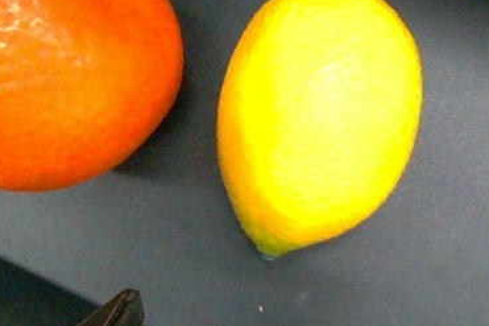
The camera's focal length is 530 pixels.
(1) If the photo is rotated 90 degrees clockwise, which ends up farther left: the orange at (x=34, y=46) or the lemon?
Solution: The lemon
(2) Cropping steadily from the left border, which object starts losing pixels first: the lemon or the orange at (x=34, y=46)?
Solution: The orange
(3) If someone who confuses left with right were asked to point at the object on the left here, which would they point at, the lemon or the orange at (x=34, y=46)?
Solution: The lemon
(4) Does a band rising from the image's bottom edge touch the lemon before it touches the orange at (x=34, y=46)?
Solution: Yes
